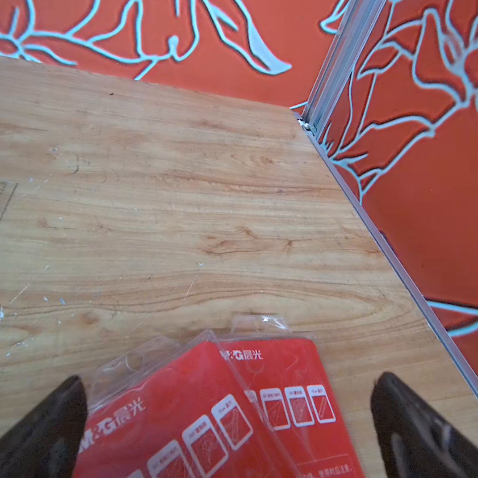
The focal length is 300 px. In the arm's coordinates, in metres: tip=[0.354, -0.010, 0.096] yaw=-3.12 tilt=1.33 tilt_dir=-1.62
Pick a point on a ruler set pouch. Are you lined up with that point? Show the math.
Ruler set pouch: at (176, 434)
Going straight down, the gripper lands at: (197, 448)
Error right in the image ≈ -0.010 m
Error up in the image ≈ 0.004 m
Image right, in the arm's axes = (cos(yaw), sin(yaw)) = (cos(-3.12), sin(-3.12)) = (-1.000, -0.022)
Image up, in the arm's axes = (-sin(yaw), cos(yaw)) = (0.022, -1.000)
Move = error right × image right + error up × image up = -0.010 × (-1.000, -0.022) + 0.004 × (0.022, -1.000) = (0.010, -0.004) m
Target = tip + move = (0.354, -0.010) + (0.010, -0.004) = (0.364, -0.014) m
Length of the move = √(0.010² + (-0.004)²) = 0.011 m
Lined up (within 0.02 m)? 0.011 < 0.02, so yes
